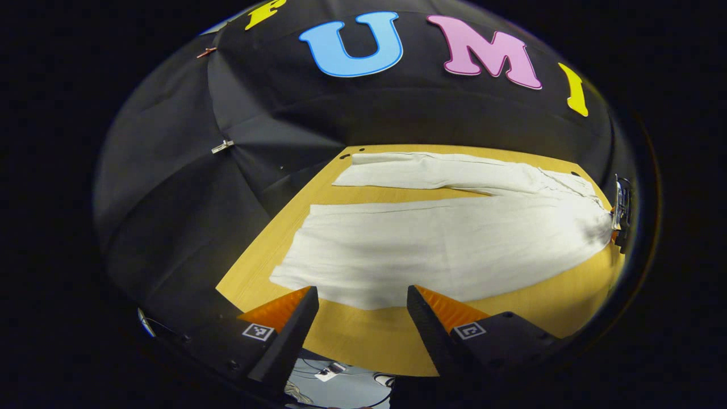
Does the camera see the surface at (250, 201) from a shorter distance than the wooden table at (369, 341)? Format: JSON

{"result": false}

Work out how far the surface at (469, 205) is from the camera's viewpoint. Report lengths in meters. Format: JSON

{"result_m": 0.329}

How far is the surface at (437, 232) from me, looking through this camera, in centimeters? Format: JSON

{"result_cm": 30.0}

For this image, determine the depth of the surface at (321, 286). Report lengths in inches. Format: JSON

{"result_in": 10.0}

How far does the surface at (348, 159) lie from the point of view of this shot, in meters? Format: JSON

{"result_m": 0.631}

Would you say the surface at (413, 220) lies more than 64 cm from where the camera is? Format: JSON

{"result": false}

